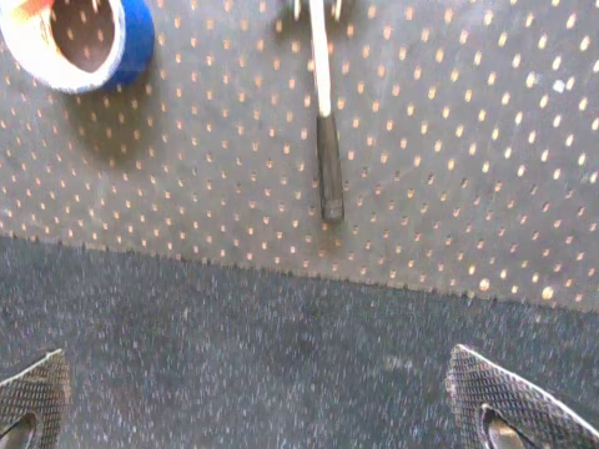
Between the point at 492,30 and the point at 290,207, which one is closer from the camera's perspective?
the point at 492,30

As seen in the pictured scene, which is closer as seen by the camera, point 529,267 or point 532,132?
point 532,132

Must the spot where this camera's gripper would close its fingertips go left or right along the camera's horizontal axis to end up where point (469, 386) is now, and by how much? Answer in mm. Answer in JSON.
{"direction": "right", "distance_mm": 47}

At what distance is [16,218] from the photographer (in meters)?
0.396

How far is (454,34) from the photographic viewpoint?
29.5cm

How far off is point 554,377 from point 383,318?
12.2cm

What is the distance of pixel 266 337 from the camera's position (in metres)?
0.313

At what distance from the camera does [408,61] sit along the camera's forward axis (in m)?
0.305

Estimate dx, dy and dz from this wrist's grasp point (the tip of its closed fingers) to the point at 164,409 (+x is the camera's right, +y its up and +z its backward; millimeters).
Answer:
(-75, -85, -148)

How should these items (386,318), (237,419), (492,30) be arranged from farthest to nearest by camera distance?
1. (386,318)
2. (492,30)
3. (237,419)

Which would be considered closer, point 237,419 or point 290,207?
point 237,419

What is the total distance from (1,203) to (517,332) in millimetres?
495

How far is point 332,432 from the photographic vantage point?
0.252 m

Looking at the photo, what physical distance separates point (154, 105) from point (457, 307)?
1.021ft

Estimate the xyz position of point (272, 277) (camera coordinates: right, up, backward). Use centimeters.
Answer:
(-2.6, -5.0, -38.1)

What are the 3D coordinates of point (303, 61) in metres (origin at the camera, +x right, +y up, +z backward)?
(0.002, 0.122, -0.310)

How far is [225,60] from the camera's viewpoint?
0.313 m

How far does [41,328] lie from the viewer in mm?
292

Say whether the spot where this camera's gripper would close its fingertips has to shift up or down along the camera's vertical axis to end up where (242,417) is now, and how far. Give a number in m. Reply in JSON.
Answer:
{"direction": "down", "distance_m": 0.090}

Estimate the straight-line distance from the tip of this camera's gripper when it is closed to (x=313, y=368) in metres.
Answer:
0.208

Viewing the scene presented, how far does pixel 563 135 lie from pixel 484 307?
0.491 feet

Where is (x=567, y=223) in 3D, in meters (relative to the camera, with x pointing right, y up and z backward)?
(0.214, 0.000, -0.350)

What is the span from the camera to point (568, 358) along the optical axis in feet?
1.074

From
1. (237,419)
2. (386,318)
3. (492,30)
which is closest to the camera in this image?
(237,419)

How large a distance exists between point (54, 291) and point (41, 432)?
28.4 centimetres

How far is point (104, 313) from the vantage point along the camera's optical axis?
0.315 metres

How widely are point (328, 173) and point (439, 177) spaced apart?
9.0cm
